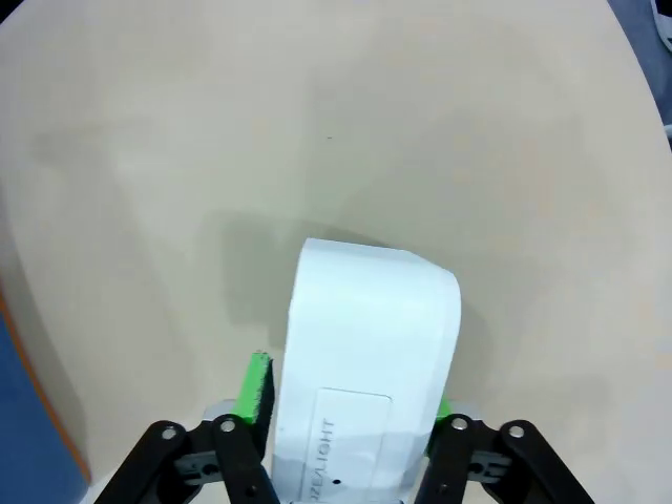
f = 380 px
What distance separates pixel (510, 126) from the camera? 0.15 metres
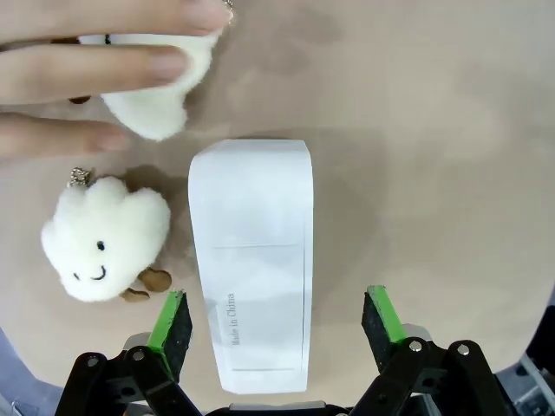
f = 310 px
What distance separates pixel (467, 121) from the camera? 0.17 metres
